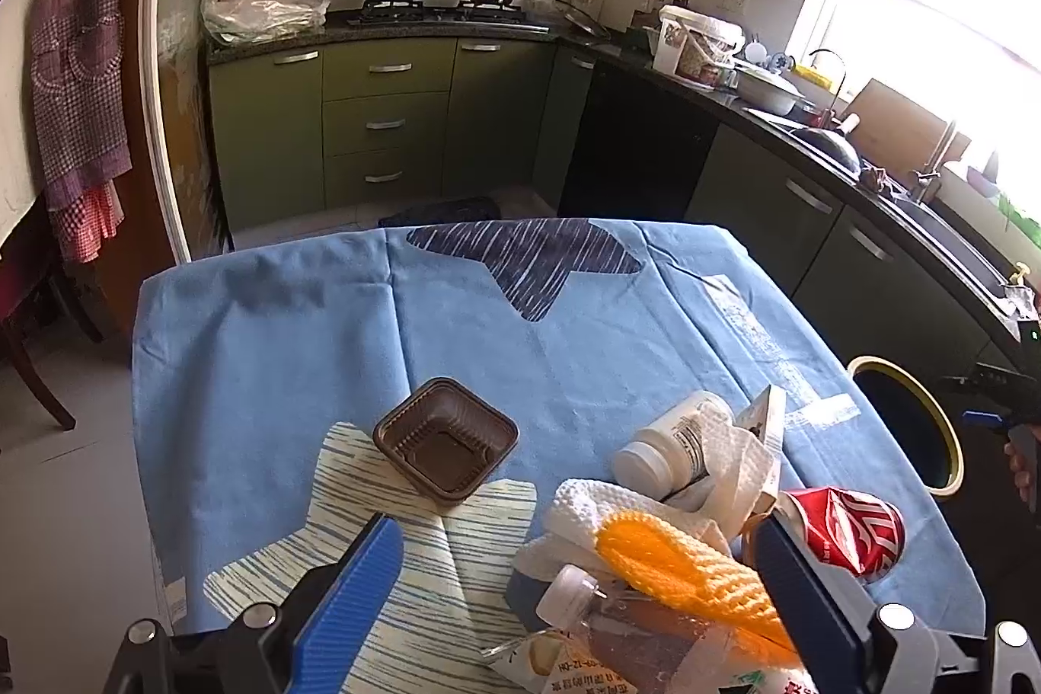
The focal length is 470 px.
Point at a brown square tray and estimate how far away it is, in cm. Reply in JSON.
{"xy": [443, 436], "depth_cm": 29.3}
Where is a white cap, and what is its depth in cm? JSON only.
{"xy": [574, 588], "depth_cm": 20.7}
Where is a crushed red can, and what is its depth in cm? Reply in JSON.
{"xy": [854, 529], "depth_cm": 25.8}
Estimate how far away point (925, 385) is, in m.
0.737
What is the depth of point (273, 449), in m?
0.256
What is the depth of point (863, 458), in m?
0.370
